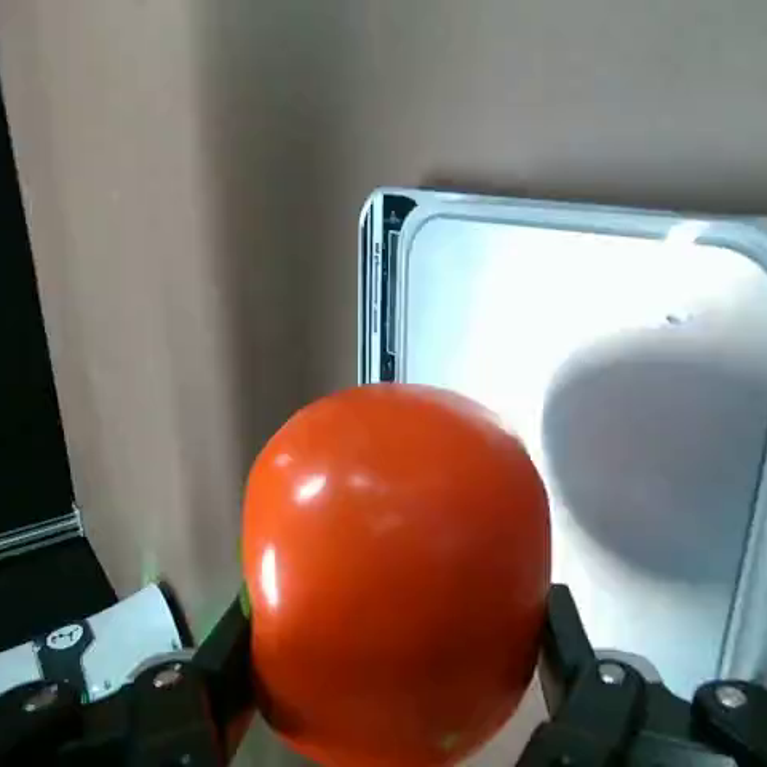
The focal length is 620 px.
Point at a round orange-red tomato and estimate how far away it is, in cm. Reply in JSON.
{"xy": [397, 528], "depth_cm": 11.2}
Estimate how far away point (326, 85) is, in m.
0.31
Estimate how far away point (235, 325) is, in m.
0.45
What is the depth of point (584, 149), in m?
0.21
